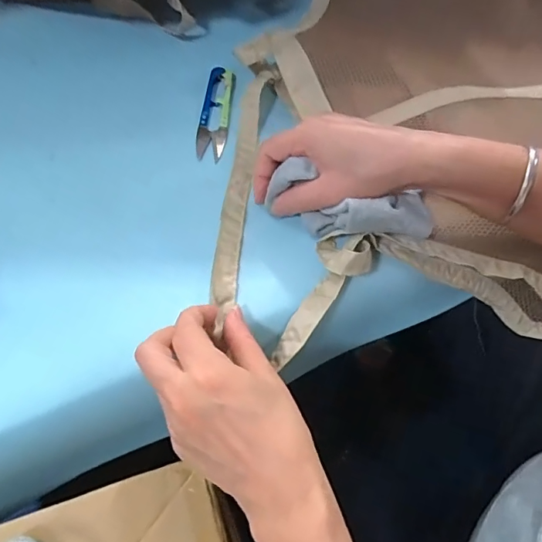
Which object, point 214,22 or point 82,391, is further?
point 214,22

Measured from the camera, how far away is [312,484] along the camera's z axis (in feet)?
0.816

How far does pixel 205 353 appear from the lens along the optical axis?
26.4cm

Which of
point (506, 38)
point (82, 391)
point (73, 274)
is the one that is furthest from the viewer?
point (506, 38)

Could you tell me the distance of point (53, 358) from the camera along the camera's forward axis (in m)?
0.317

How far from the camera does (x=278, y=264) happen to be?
0.356 metres

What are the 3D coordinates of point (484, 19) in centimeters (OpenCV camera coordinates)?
(25.6, -30.1, 54.3)

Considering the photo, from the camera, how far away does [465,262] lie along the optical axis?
1.133 feet

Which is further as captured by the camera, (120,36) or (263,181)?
(120,36)

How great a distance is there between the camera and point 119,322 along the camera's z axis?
0.337m

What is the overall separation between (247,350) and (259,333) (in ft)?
0.124

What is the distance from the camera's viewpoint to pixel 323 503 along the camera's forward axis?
0.805 ft

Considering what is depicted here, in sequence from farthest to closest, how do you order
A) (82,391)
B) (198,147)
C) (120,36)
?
(120,36)
(198,147)
(82,391)

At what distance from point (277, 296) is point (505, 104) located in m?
0.297

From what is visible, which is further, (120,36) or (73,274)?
(120,36)

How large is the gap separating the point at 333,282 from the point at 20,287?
0.231m

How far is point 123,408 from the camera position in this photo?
319 mm

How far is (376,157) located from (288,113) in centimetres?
15.2

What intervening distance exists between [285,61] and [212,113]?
0.083 meters

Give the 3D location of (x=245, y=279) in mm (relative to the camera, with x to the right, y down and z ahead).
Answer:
(-20, 6, 346)

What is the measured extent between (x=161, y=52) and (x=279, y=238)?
259mm

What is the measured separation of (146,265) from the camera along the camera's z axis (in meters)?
0.356

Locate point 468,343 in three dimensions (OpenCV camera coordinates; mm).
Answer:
(272, 100, 624)
